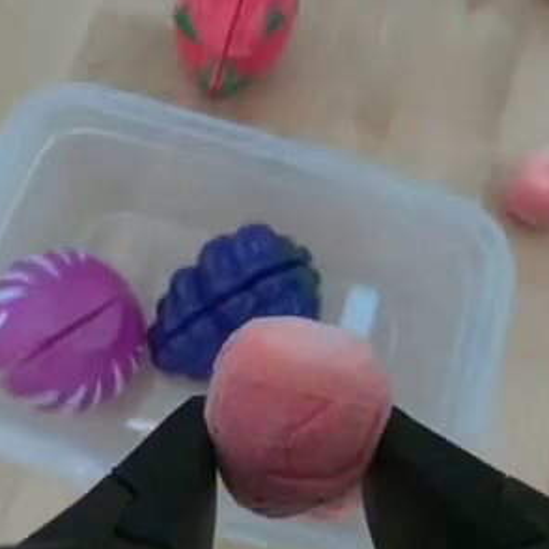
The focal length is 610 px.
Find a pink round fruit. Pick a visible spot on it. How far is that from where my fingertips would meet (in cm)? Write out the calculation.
Where the fingertips would meet: pixel (298, 433), depth ~ 11.0 cm
Pink round fruit: pixel (60, 312), depth ~ 18.7 cm
Forward = object depth - fingertip depth = 18.7 - 11.0 = 7.7 cm
Right of the fingertips ~ -6.6 cm
Down from the fingertips ~ -2.4 cm
Total distance = sqrt(forward**2 + right**2 + down**2) = sqrt(7.7**2 + (-6.6)**2 + (-2.4)**2) = 10.4 cm
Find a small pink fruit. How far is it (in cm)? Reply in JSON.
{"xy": [546, 189], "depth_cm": 22.9}
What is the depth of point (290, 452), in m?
0.085
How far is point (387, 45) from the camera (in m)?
0.270
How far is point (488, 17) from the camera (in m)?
0.275
